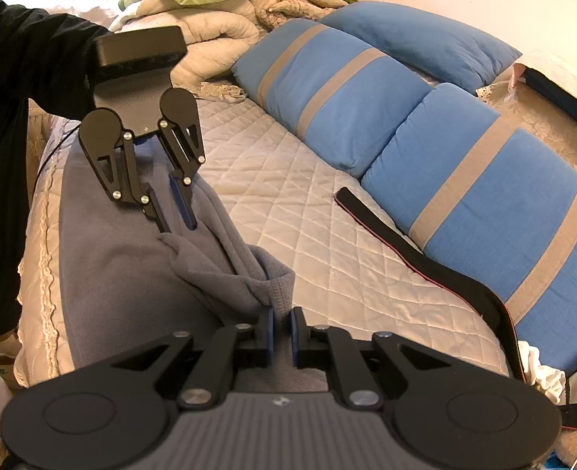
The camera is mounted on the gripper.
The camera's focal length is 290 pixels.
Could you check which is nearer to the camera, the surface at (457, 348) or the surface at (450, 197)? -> surface at (457, 348)
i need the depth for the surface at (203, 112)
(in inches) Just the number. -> 24.8
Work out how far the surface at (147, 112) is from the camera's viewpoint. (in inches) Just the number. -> 9.1
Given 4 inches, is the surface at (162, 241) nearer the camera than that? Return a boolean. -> false
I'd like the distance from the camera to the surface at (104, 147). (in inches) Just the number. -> 8.0
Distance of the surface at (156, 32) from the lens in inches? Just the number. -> 7.1
